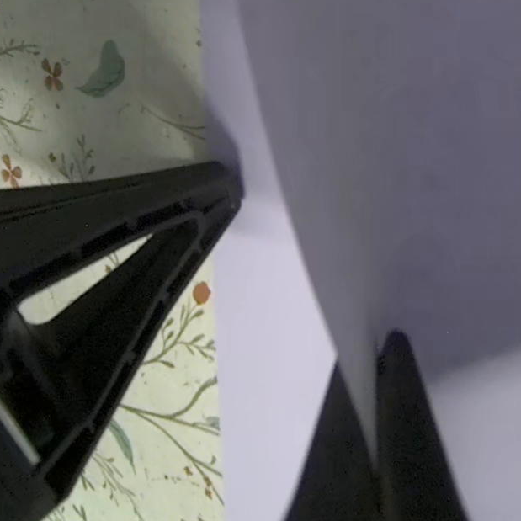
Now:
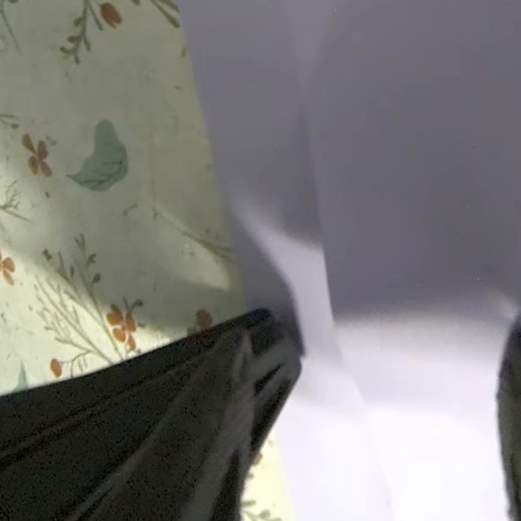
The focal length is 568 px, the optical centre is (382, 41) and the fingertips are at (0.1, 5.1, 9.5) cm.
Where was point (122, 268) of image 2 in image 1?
[112, 157]
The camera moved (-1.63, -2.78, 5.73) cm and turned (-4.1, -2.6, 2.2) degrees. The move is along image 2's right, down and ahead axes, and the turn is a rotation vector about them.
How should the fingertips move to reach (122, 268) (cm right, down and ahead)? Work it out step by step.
In image 1: (112, 157)
Lens distortion: small
Corrected for the turn = (112, 157) rotated by (4.1, 2.6, -2.2) degrees = (150, 123)
Shift in y = 123 − 268 = -145 px
Pixels from centre = 123 − 41 = 82 px
Depth = (focal length × move down − pixels from centre × move ahead) ÷ shift = (568 × (-2.78) − 82 × 5.73) ÷ (-145) = (-1579.04 − 469.86) ÷ (-145) = -2048.9 ÷ (-145) = 14.1 cm
Right of the camera ≈ -6.5 cm
Down from the camera ≈ 5.3 cm
From the fingertips = (right, down, depth) − fingertips = (-6.5, 5.3, 14.1) − (0.1, 5.1, 9.5) = (-6.6, 0.2, 4.6) cm
Between the fingers? no
